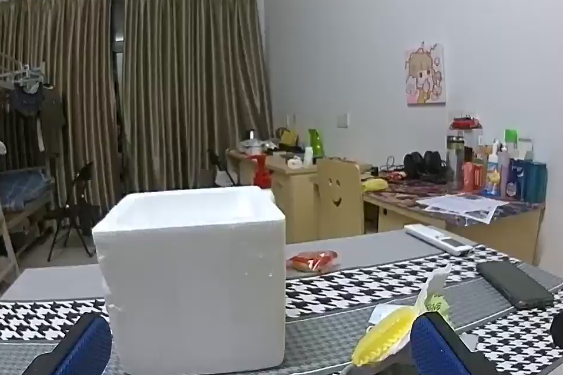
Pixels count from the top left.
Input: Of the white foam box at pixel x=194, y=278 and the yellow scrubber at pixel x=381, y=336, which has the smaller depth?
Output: the yellow scrubber
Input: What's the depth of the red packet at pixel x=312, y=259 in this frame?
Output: approximately 59.7 centimeters
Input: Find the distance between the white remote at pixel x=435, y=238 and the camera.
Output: approximately 67.9 centimeters
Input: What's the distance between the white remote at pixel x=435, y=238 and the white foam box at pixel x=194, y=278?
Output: approximately 55.4 centimeters
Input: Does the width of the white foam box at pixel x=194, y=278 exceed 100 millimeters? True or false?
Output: true
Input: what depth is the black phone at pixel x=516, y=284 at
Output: approximately 45.1 centimeters
